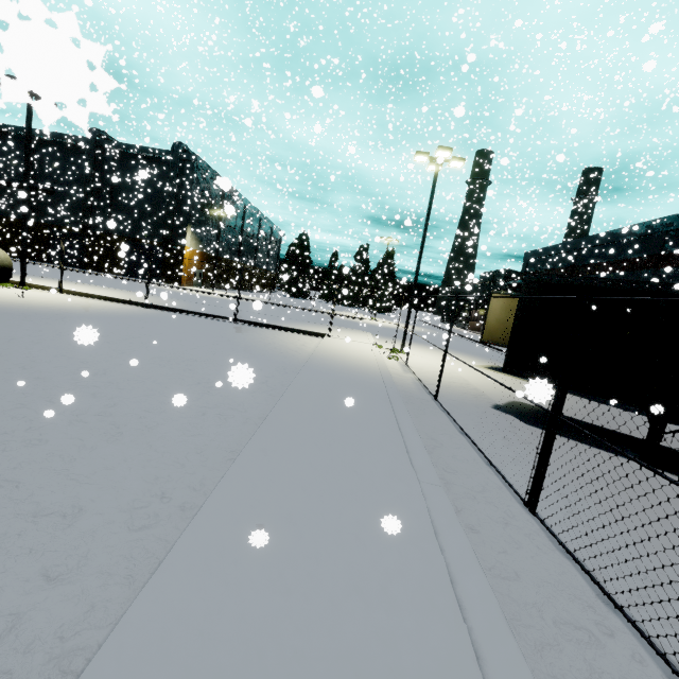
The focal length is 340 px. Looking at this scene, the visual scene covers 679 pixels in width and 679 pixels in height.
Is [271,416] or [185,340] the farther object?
[185,340]

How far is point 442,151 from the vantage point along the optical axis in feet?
51.8

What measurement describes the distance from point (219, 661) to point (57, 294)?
2242 cm

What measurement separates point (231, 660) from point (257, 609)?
367mm

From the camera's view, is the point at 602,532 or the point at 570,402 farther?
the point at 570,402

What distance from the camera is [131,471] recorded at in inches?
163

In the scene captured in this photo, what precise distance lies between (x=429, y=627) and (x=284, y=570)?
4.00 feet

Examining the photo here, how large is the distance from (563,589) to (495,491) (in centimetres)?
174

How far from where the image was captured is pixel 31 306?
45.3 feet

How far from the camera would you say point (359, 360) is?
1313 cm

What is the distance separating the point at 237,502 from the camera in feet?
12.1

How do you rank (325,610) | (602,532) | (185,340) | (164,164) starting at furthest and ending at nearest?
(164,164) > (185,340) > (602,532) > (325,610)

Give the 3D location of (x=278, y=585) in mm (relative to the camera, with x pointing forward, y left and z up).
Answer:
(2752, 494, -1991)

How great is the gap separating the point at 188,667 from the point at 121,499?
6.94 ft

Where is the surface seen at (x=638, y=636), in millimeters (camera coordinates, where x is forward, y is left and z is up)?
(3016, -2653, -2634)

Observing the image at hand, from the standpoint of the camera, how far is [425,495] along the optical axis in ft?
14.3

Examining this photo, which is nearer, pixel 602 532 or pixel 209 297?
pixel 602 532

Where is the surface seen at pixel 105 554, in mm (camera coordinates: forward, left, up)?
(2943, 2028, -1863)

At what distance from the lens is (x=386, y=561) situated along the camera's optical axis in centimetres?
319

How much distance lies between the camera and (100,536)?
3115mm

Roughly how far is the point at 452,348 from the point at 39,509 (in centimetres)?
2505

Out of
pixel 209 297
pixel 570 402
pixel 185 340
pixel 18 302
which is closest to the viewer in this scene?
pixel 185 340

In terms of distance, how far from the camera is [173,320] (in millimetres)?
16016
